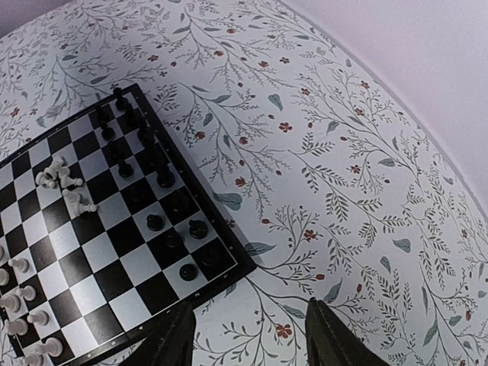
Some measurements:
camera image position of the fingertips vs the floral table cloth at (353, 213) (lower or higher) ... lower
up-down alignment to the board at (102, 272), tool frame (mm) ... down by 83
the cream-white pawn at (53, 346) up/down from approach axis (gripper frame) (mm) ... down by 127
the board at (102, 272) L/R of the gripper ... left
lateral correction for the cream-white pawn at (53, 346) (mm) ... left by 185
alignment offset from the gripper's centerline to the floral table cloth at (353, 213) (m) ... right by 0.128 / down by 0.071
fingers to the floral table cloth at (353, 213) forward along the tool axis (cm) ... 18.3
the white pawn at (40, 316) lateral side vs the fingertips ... left
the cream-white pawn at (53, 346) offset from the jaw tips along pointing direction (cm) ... 2.1
